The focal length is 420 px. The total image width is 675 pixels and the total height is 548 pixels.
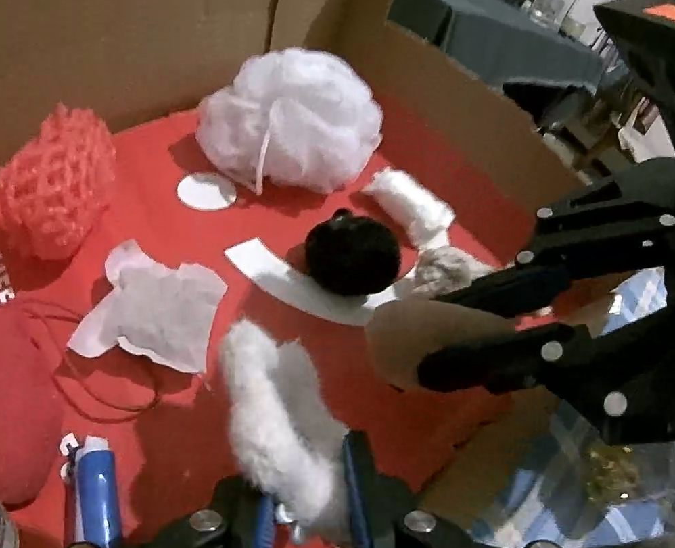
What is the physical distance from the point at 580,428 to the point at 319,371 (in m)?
0.16

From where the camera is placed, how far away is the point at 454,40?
695 mm

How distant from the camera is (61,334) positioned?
0.467 feet

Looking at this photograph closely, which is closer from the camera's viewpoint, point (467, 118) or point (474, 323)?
point (474, 323)

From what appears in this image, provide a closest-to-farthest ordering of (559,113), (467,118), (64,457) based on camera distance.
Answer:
(64,457) → (467,118) → (559,113)

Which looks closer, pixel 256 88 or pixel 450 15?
pixel 256 88

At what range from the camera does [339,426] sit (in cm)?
11.4

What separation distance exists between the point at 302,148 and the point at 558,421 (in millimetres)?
196

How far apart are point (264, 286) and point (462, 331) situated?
89 mm

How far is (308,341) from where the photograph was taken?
0.17 m

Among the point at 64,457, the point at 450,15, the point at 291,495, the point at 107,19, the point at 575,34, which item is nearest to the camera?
the point at 291,495

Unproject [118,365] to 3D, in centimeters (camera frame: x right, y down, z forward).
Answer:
(-8.5, 3.4, 14.2)

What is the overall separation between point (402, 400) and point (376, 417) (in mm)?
15

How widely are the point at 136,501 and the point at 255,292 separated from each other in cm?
10.0

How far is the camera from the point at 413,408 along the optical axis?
0.17m

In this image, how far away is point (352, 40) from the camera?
0.928 feet

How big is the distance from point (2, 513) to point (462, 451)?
0.18 metres

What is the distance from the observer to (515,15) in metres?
0.93

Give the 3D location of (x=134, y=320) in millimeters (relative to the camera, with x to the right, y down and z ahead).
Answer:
(-72, 15, 135)

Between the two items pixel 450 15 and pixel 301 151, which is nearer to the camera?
pixel 301 151

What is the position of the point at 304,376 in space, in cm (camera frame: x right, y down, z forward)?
(-0.9, 2.9, 11.5)

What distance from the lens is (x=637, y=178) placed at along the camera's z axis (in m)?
0.14

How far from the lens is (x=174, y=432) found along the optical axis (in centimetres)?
13.4
